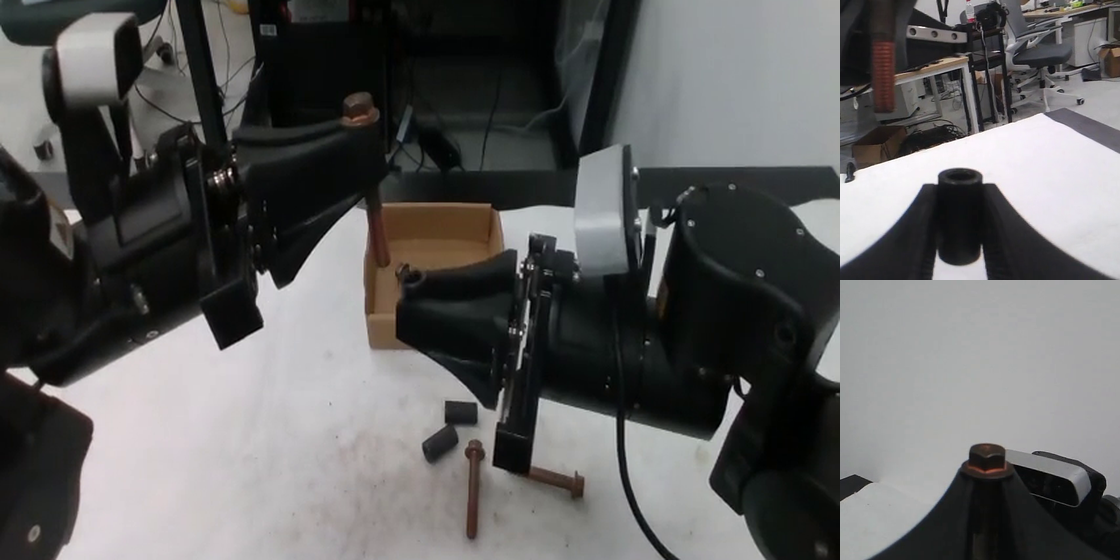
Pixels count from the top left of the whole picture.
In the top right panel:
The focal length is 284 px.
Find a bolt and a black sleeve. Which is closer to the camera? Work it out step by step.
Bolt: at (850, 171), depth ≈ 67.0 cm
Black sleeve: at (959, 216), depth ≈ 10.6 cm
Compare the depths: 10.6 < 67.0
Answer: black sleeve
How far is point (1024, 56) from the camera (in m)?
2.454
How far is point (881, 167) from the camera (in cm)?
67.5
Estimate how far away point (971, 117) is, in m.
1.973
